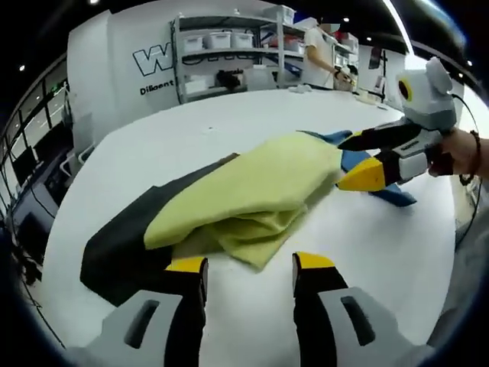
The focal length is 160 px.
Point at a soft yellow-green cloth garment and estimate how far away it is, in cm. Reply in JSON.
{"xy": [250, 206], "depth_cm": 12.6}
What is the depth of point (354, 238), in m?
0.138
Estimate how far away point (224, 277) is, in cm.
12.2
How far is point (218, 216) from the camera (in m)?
0.125
